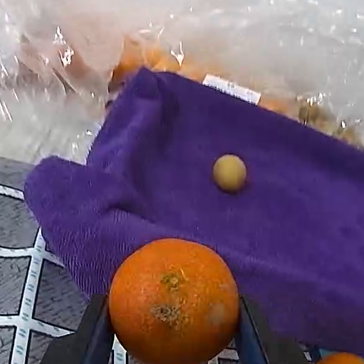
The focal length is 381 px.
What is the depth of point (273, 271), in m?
0.164
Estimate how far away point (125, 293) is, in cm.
10.4
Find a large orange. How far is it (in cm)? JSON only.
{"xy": [173, 303], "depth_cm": 9.9}
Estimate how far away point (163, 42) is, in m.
0.351
